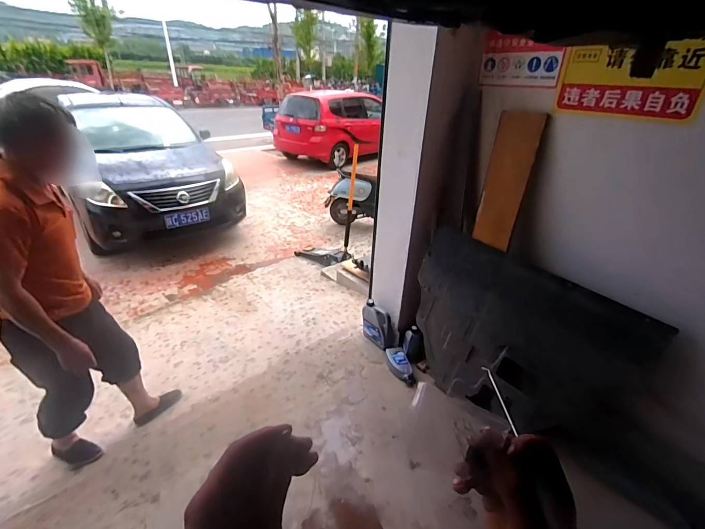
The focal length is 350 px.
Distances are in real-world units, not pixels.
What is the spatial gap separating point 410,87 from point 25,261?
1.595 metres

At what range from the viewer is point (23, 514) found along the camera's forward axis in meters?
1.434

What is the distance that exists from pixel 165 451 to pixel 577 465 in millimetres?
1920

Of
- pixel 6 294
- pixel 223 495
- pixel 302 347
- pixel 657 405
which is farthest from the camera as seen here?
pixel 302 347

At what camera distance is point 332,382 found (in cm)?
205.5

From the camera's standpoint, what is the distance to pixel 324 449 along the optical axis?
1.710 meters

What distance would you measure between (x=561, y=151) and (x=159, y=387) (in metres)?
2.498

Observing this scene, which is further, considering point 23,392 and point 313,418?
point 23,392

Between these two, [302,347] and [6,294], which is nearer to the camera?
[6,294]

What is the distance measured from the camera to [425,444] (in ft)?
5.503

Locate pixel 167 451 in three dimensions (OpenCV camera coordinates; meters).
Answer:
(-0.862, 0.872, 1.642)

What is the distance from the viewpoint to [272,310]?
2.766 m

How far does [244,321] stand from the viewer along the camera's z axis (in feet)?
8.708

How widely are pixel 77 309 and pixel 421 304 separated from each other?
1.590m

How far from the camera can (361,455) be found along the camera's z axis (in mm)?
1670

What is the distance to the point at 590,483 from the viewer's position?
1.604 meters

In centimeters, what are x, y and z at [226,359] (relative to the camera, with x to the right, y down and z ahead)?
(-80.4, 60.9, 224.7)

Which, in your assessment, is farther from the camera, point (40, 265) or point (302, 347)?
point (302, 347)

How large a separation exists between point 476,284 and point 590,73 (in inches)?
39.55

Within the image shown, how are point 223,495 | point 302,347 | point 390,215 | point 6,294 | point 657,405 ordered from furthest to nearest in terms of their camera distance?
point 302,347, point 390,215, point 657,405, point 6,294, point 223,495

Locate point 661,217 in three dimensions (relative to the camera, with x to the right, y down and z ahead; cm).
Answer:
(118.0, -17.9, 134.7)

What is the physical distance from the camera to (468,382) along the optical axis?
188.0 centimetres

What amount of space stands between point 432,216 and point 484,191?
0.295 m
